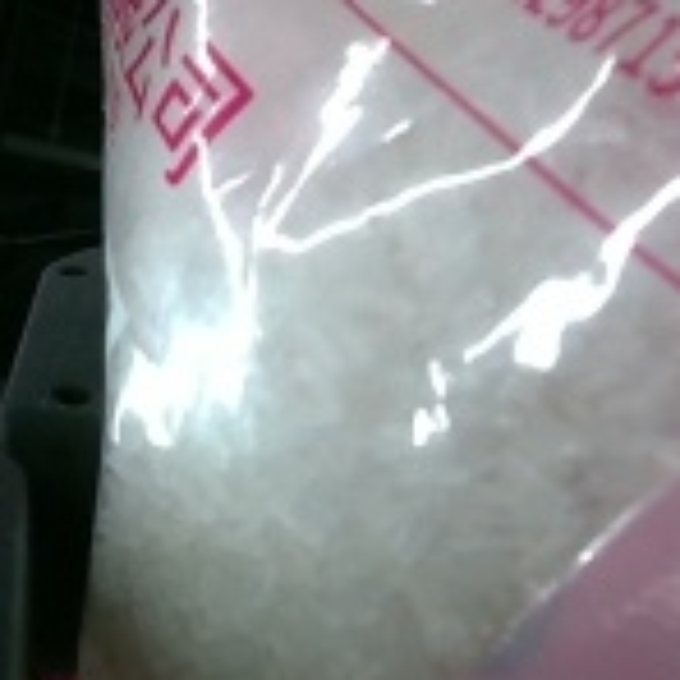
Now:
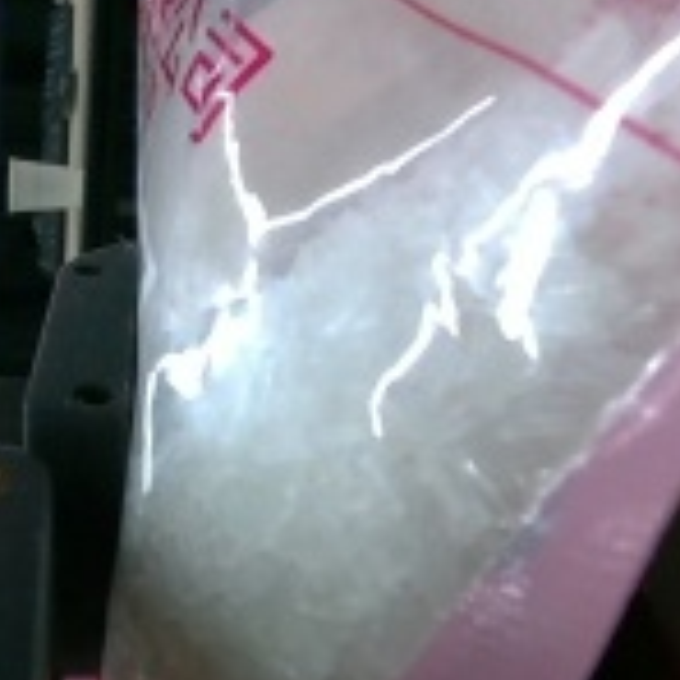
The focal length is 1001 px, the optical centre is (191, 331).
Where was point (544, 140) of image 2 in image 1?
moved
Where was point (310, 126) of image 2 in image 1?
moved
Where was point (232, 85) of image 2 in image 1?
moved
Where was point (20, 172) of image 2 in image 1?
out of view
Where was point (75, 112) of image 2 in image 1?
out of view
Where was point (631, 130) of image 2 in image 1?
moved
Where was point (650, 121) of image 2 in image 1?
moved
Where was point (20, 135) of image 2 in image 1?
out of view
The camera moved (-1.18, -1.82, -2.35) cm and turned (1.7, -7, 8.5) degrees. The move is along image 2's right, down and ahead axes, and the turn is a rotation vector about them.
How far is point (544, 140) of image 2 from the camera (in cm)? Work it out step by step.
Same point in image 1: it moved, so can't triangulate
Estimated depth ≈ 6.4 cm
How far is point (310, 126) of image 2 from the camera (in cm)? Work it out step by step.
Same point in image 1: it moved, so can't triangulate
Estimated depth ≈ 7.7 cm
